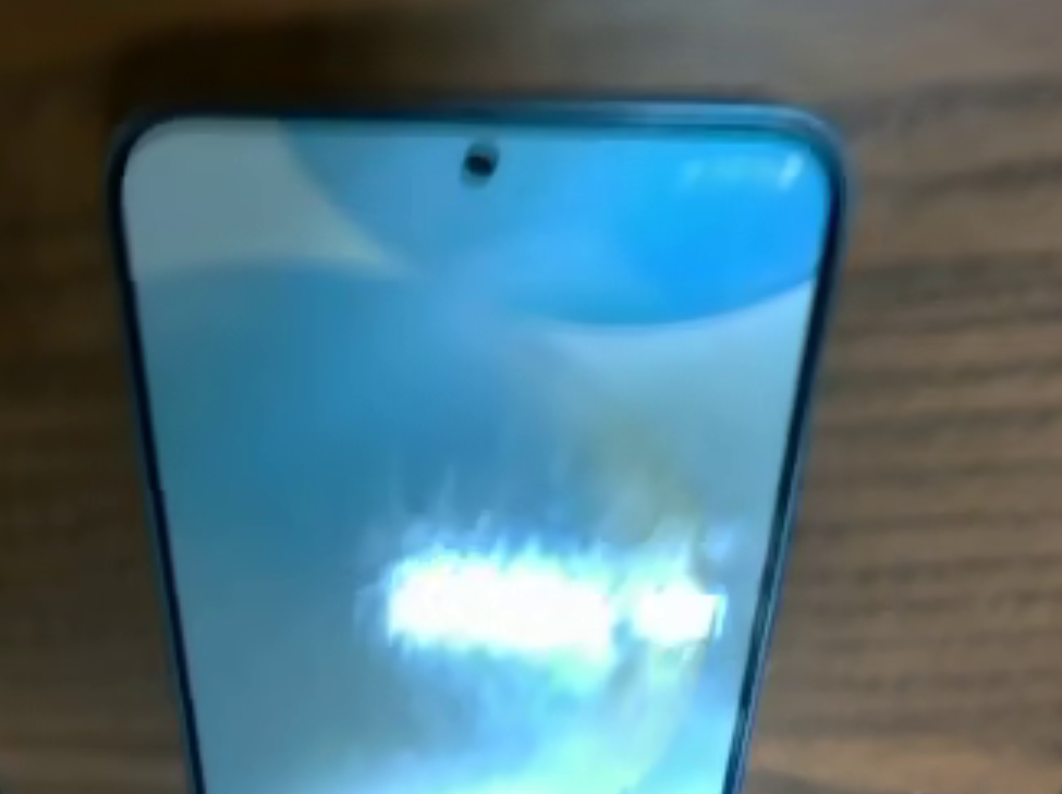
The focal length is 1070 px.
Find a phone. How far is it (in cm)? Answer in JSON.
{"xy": [478, 302], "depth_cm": 11.2}
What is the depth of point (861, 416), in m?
0.13
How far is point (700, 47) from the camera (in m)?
0.11
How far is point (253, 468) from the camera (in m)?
0.12
